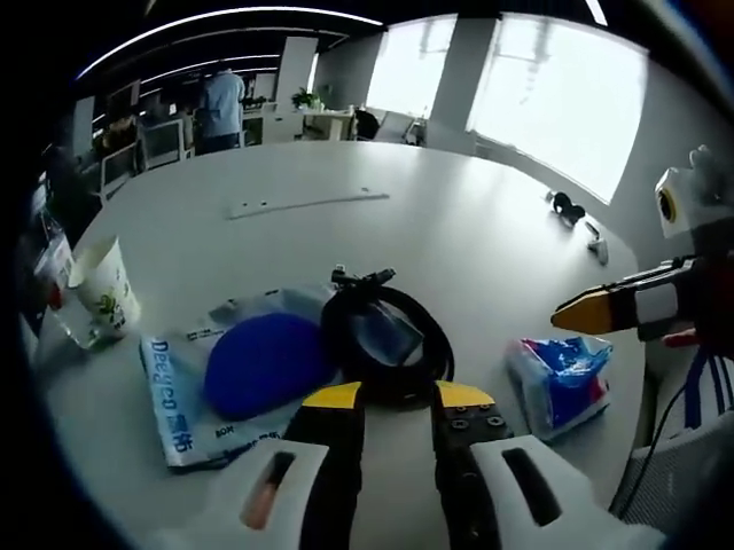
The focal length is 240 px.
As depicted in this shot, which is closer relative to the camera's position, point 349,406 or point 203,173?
point 349,406

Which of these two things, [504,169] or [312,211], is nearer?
[312,211]

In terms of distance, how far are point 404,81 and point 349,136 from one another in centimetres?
166.2

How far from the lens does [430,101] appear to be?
2528 millimetres

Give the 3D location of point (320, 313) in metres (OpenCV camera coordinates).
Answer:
(-0.058, 0.026, 0.197)

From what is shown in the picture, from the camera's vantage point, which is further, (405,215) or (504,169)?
(504,169)

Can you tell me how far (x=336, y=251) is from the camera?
0.284 metres

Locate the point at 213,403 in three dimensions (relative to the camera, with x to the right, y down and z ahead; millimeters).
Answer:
(-118, 82, 116)

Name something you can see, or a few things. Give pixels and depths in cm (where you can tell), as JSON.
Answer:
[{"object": "coiled black cable", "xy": [384, 344]}, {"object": "thin pale strip", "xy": [304, 206], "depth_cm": 35.9}, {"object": "round white table", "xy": [460, 229], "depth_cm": 40.1}]

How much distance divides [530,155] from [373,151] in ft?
6.347

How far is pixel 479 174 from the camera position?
86.4 centimetres

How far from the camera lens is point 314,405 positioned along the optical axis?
8.1 cm

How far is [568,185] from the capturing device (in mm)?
1588

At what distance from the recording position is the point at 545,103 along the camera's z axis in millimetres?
1449

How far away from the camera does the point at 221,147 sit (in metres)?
1.655

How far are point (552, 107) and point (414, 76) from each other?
2.123 meters

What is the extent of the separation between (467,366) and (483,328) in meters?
0.055

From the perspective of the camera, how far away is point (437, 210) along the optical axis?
1.455 feet
